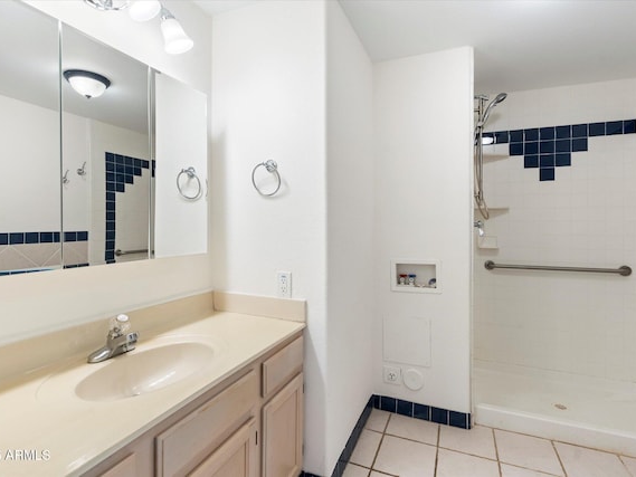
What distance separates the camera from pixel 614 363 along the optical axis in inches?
92.6

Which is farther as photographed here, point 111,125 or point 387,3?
point 387,3

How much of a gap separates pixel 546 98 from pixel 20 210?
10.6ft

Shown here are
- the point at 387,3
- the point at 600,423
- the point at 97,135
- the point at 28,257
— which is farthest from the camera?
the point at 600,423

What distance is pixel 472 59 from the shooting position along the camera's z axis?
1936 millimetres

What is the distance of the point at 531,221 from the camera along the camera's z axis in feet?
8.37

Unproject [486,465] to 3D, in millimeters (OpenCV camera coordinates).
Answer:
(893, 1199, 1695)

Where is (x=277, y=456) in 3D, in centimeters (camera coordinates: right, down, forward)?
(-16, 87, 130)

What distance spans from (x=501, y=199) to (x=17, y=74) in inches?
115

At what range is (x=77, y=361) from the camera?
1114 mm

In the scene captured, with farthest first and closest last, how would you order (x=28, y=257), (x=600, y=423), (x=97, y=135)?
(x=600, y=423) > (x=97, y=135) > (x=28, y=257)

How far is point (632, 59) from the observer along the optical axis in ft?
6.67

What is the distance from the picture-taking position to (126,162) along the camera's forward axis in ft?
4.45

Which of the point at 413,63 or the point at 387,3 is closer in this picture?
the point at 387,3

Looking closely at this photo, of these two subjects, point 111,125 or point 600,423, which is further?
point 600,423

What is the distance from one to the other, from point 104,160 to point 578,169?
9.99 ft

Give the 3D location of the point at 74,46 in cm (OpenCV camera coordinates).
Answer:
(-85, -67, 117)

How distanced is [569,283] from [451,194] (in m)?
1.36

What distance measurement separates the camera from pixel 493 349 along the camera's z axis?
267cm

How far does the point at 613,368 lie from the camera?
2353mm

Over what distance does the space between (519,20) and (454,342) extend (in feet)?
6.06

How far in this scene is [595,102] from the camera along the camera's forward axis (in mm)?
2372

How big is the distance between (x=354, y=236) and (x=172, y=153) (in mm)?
1018
